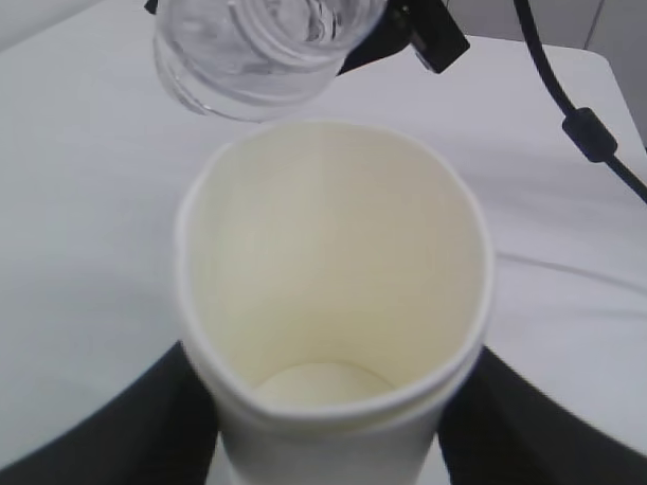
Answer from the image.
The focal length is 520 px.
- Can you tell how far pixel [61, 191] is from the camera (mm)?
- Relative to the camera, pixel [61, 191] sits at a depth of 335 millimetres.
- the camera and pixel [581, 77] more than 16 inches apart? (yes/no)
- Yes.
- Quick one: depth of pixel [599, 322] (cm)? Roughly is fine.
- The depth of pixel [599, 322] is 27 centimetres.
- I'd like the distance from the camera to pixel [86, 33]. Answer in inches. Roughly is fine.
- The distance from the camera to pixel [86, 33] is 22 inches.
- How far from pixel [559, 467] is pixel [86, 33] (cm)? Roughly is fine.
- Going straight from pixel [86, 33] to pixel [559, 467] covers 62 centimetres.
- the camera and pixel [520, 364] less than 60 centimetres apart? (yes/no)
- Yes.
